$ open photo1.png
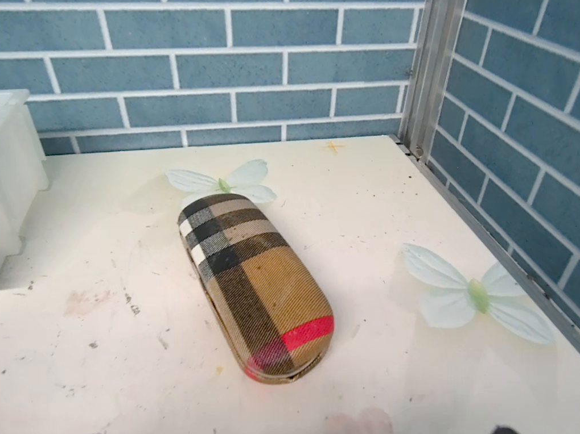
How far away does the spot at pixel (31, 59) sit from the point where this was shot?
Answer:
416 mm.
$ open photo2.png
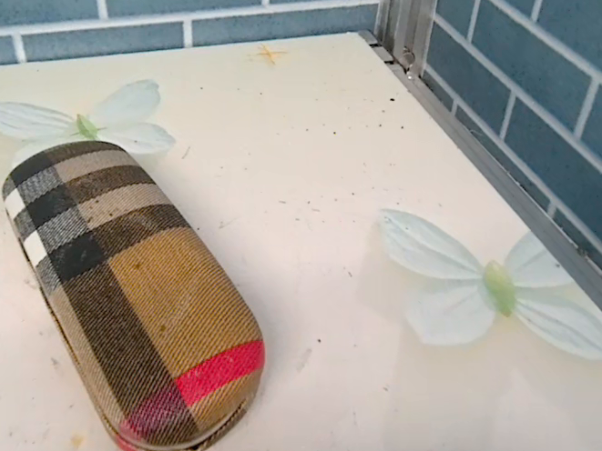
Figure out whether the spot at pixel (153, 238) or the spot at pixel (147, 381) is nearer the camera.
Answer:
The spot at pixel (147, 381).
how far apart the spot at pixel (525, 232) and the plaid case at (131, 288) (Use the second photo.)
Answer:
207 mm.
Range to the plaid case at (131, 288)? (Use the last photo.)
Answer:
227 mm.
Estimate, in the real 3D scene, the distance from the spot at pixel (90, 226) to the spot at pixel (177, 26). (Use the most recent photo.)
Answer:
257 mm.
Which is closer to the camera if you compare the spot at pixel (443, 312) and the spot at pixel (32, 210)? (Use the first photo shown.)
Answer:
The spot at pixel (443, 312).
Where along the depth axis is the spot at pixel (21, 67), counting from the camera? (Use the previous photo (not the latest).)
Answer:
419 mm.
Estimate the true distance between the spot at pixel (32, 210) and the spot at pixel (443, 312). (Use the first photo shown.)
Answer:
358 mm.
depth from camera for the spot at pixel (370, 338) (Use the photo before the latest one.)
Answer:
250 mm.
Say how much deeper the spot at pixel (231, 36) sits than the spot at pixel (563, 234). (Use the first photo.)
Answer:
65 mm.
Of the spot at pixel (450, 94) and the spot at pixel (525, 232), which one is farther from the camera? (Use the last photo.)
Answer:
The spot at pixel (450, 94).
